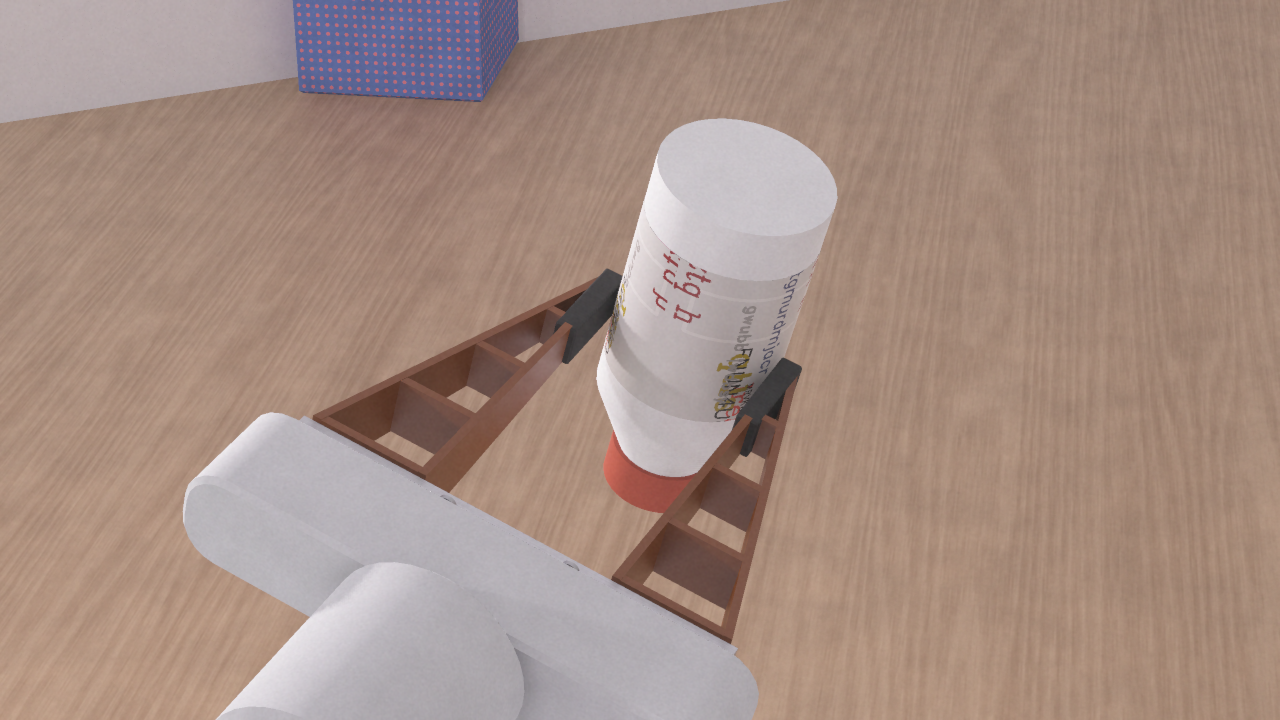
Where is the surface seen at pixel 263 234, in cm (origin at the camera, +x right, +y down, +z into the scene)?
(-41.6, -13.9, 286.3)

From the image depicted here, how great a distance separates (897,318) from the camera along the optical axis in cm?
266.1

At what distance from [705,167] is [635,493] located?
0.106 meters

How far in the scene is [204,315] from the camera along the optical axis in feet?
8.792

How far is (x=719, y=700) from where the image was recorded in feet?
1.929

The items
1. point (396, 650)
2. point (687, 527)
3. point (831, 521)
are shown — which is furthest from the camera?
point (831, 521)

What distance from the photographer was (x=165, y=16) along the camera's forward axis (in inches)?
125.95

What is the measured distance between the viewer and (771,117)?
3166 millimetres

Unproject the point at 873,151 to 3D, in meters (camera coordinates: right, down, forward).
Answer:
(0.276, -0.247, 3.066)

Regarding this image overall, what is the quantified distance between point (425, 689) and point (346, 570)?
0.051 m

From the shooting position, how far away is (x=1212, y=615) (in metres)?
2.152

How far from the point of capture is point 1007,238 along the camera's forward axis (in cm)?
283.8

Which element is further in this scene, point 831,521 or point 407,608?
point 831,521

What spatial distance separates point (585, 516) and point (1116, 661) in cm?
49.4

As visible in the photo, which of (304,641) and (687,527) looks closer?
(304,641)

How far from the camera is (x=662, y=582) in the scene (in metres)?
2.205

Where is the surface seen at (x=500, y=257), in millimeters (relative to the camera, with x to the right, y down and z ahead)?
(-151, -111, 2804)

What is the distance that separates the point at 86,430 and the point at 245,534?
6.228 feet

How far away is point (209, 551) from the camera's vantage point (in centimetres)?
61.8

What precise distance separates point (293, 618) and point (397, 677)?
1.626 metres

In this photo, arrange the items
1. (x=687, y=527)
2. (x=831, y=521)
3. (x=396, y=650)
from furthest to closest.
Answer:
(x=831, y=521), (x=687, y=527), (x=396, y=650)

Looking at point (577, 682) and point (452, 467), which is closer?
point (577, 682)

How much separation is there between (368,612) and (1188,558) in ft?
5.744
